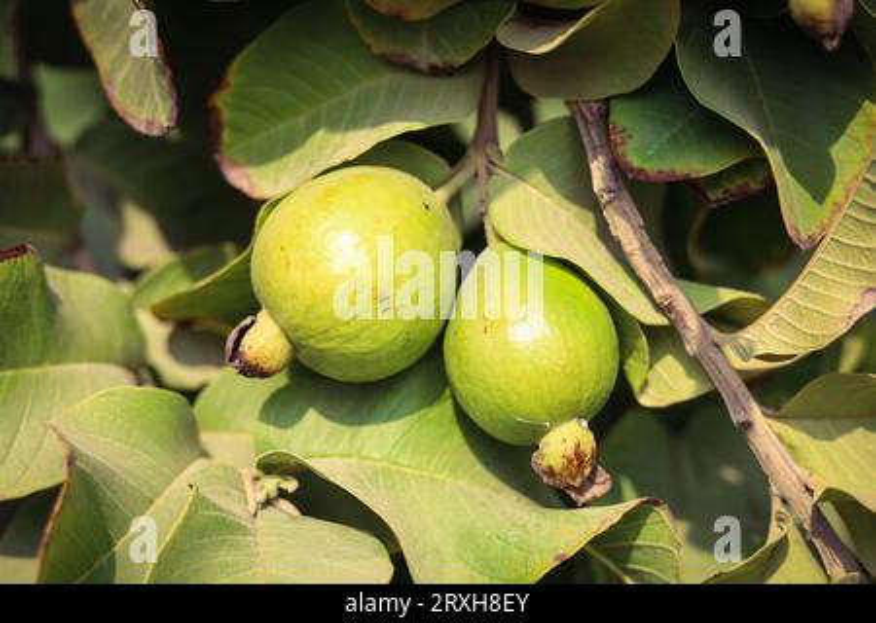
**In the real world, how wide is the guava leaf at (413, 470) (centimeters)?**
5.4 centimeters.

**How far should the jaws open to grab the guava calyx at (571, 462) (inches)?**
0.7 inches.

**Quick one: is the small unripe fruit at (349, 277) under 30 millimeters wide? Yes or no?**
No.

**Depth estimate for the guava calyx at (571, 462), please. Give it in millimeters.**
535 millimeters.

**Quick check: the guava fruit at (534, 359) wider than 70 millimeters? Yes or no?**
No.

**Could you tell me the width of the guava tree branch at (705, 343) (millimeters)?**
8 millimeters.

